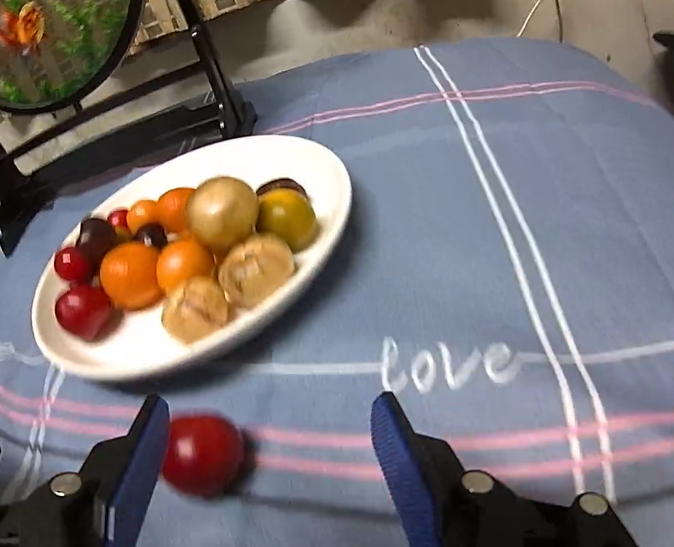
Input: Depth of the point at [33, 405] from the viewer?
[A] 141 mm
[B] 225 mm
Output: [B]
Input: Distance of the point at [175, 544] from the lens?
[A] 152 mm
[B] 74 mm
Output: [A]
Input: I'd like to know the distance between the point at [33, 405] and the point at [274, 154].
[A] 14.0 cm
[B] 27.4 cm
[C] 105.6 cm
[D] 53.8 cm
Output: [B]
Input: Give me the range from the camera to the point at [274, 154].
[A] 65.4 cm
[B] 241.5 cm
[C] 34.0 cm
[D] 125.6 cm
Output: [C]
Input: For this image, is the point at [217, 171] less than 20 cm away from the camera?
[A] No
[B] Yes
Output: [A]
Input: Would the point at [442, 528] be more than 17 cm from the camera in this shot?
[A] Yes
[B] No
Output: [B]
